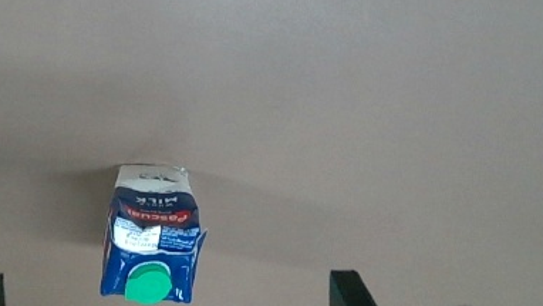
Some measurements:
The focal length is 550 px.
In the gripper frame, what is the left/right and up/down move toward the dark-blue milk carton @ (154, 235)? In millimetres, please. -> Shift 24 millimetres to the left and 83 millimetres down.
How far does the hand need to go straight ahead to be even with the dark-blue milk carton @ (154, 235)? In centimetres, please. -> Around 24 centimetres forward.
